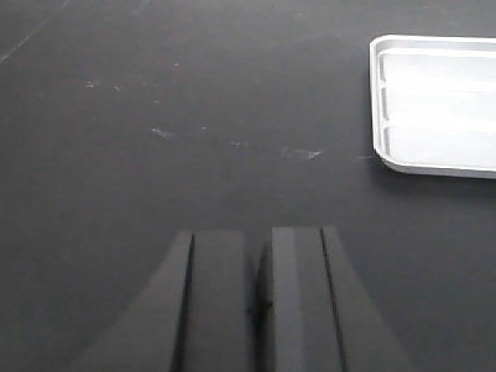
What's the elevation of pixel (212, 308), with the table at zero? Its height is 0.156 m.
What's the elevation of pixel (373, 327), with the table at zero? It's 0.158 m up.
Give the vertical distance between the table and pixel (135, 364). It's 0.164 m up.
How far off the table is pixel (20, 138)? It's 0.000 m up.
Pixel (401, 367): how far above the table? It's 0.161 m up.
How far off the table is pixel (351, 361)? Its height is 0.160 m.
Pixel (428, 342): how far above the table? It's 0.000 m up.
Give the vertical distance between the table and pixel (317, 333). Its height is 0.158 m.
